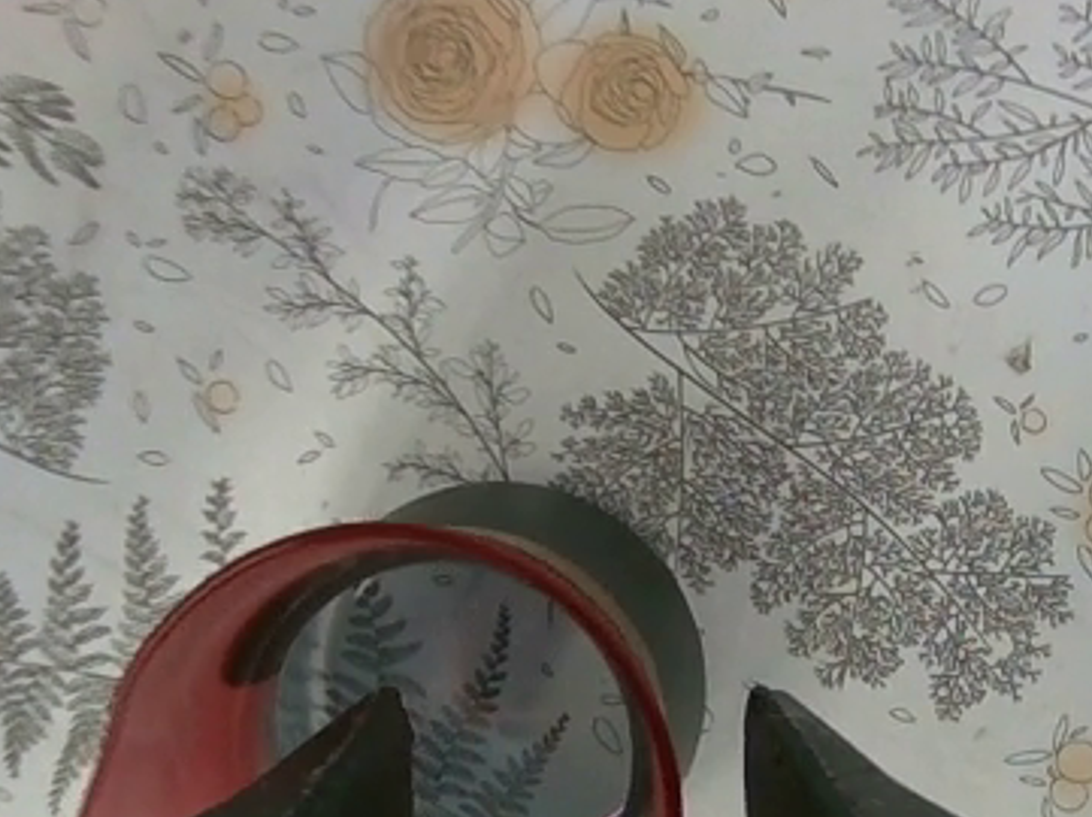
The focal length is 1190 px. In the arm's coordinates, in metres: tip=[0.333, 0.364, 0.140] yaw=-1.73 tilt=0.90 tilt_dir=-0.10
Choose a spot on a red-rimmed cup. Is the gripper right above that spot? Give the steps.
Red-rimmed cup: at (533, 636)
Spot straight below the gripper: (616, 674)
Error right in the image ≈ -0.019 m
Error up in the image ≈ 0.009 m
Image right, in the arm's axes = (cos(yaw), sin(yaw)) = (cos(-1.73), sin(-1.73)) = (-0.159, -0.987)
Image up, in the arm's axes = (-sin(yaw), cos(yaw)) = (0.987, -0.159)
Move = error right · image right + error up · image up = -0.019 · (-0.159, -0.987) + 0.009 · (0.987, -0.159) = (0.012, 0.017) m
New position = tip + move = (0.333, 0.364) + (0.012, 0.017) = (0.345, 0.381) m
Length of the move = √(0.012² + 0.017²) = 0.021 m
Lined up (within 0.02 m)? 0.021 ≥ 0.02, so no
